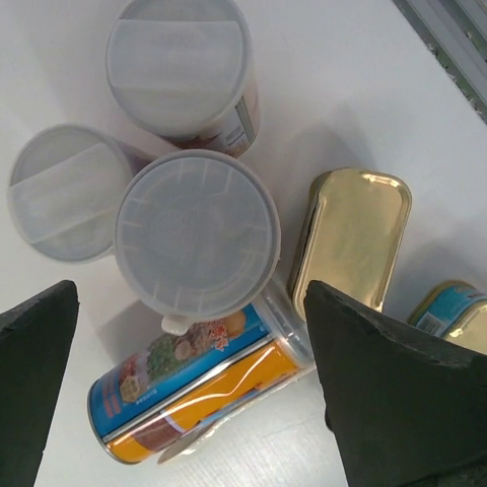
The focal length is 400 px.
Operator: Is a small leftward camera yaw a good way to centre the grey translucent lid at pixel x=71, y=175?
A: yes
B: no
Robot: A
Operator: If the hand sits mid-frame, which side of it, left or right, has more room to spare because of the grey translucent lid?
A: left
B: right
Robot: B
